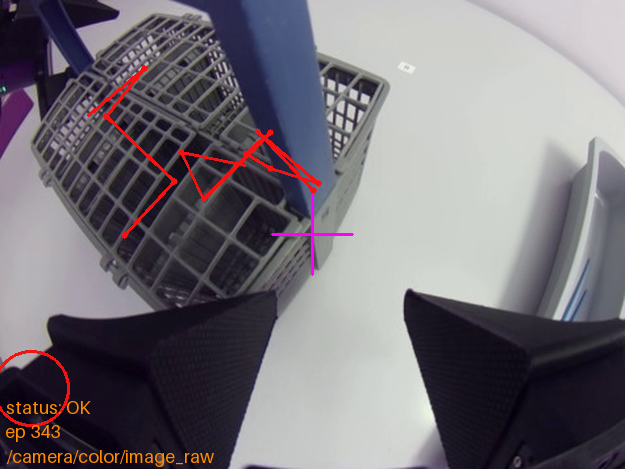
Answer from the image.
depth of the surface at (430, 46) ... 30.0 cm
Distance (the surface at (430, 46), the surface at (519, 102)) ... 13.1 cm
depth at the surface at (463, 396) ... 6.6 cm
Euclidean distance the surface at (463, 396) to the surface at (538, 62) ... 47.7 cm
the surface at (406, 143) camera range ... 25.8 cm
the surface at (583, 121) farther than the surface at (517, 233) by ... 3.6 cm
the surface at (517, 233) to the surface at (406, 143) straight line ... 13.4 cm
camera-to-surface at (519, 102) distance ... 27.1 cm
